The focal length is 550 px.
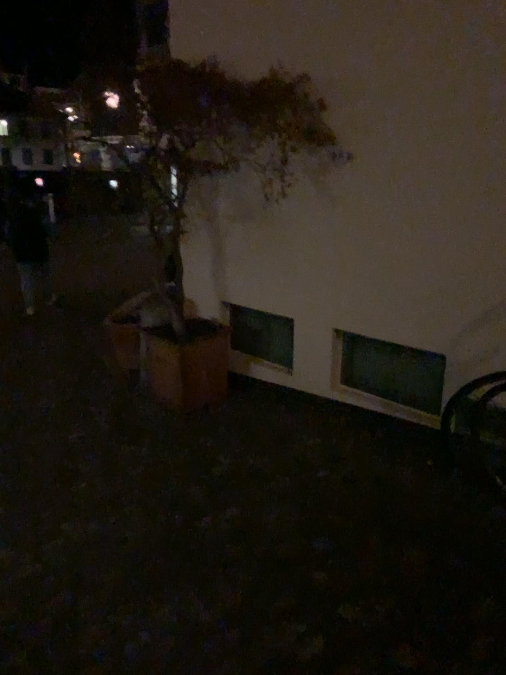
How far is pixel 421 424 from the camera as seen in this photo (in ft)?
11.0

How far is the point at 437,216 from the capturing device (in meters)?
2.90

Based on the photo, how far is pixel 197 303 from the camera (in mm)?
4523

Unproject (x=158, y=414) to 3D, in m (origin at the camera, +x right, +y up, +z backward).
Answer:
(-0.69, -0.61, -4.02)

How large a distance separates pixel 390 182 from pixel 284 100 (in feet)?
2.53

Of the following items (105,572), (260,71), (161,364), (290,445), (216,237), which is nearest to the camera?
(105,572)

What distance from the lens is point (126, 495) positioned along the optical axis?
2838mm

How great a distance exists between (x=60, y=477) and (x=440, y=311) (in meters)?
2.30

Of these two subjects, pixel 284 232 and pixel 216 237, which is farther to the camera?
pixel 216 237

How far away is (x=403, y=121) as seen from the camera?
2936 millimetres

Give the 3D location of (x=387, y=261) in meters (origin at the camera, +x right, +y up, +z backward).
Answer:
(0.79, 0.40, -3.19)

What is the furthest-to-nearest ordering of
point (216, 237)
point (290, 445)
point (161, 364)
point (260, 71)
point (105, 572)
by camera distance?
1. point (216, 237)
2. point (161, 364)
3. point (260, 71)
4. point (290, 445)
5. point (105, 572)

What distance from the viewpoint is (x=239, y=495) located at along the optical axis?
2.81 metres

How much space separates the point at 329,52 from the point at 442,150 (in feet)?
3.07

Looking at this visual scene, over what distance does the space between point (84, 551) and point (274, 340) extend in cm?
210

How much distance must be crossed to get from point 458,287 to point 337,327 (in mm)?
883

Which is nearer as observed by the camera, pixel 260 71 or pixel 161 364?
pixel 260 71

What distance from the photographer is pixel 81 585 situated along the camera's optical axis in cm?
215

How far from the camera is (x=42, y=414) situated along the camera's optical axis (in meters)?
4.13

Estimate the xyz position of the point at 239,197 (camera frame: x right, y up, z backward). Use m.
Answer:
(-0.09, 0.97, -4.02)

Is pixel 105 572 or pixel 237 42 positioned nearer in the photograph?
pixel 105 572

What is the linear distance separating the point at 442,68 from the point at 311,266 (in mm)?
1366

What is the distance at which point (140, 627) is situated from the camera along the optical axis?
190 centimetres
